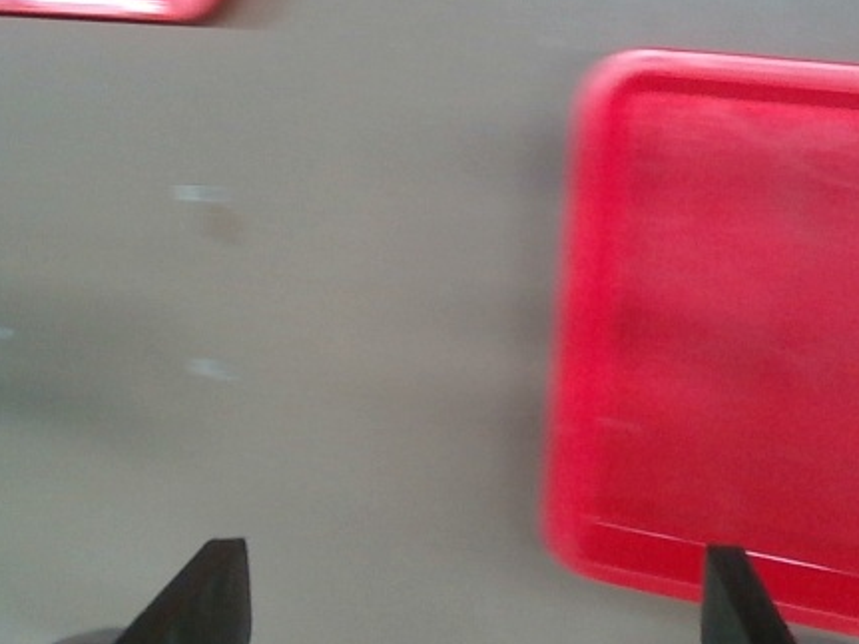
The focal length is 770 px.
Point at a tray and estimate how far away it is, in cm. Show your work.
Position in the image: (830, 337)
Endpoints: (802, 624), (858, 66)
Span in pixels = √((858 − 802)² + (624 − 66)²) = 561 px
Physical span ≈ 33.2 cm
Distance = focal length × physical span ÷ span in pixels = 770 × 33.2 ÷ 561 = 45.6 cm
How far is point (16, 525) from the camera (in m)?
0.672
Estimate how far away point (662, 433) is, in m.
0.494
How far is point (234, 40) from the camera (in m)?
0.492
